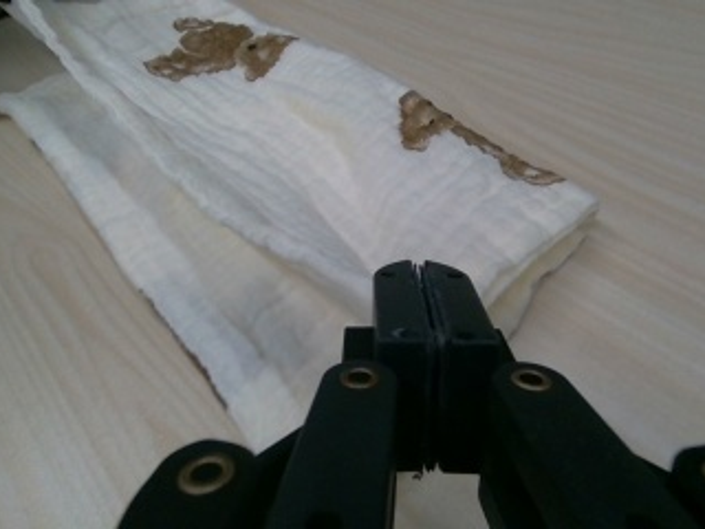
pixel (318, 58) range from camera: 0.242 m
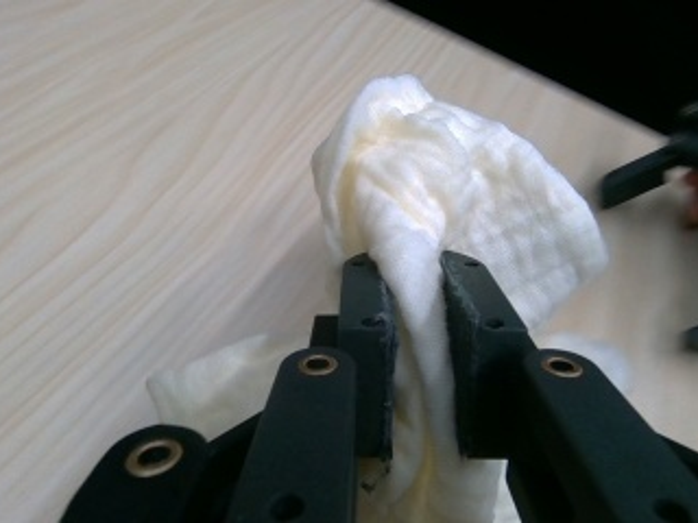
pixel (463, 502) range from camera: 0.085 m
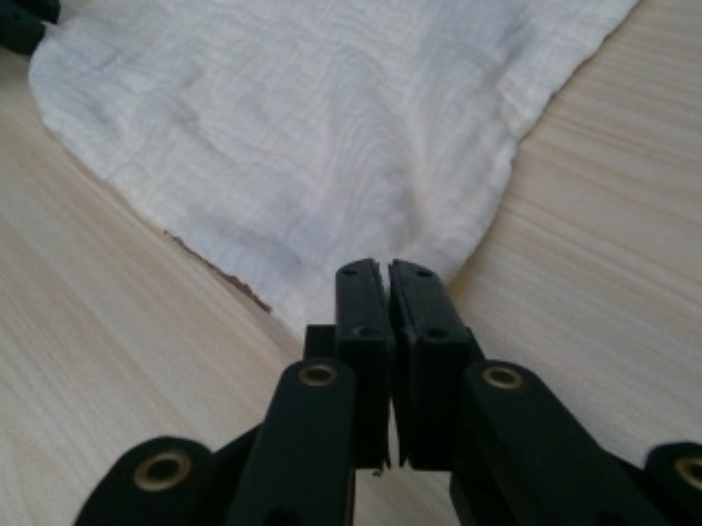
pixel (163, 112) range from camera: 0.204 m
